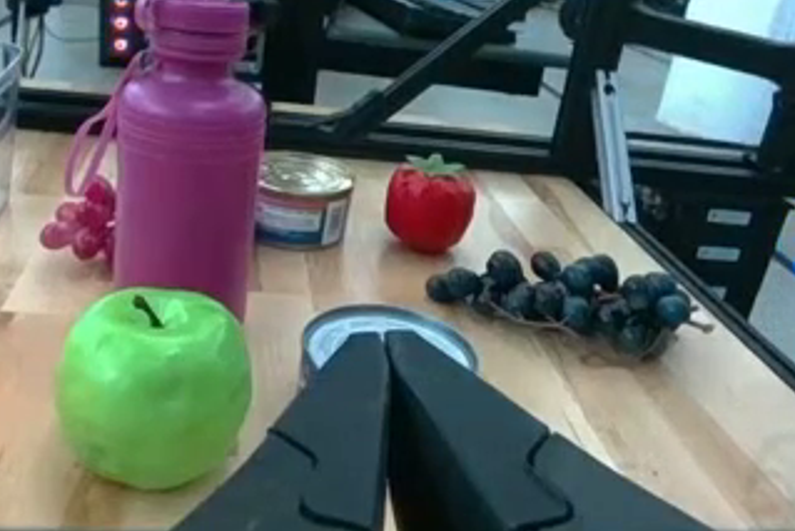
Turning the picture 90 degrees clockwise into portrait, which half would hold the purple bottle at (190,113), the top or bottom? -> top
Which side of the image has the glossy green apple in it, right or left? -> left
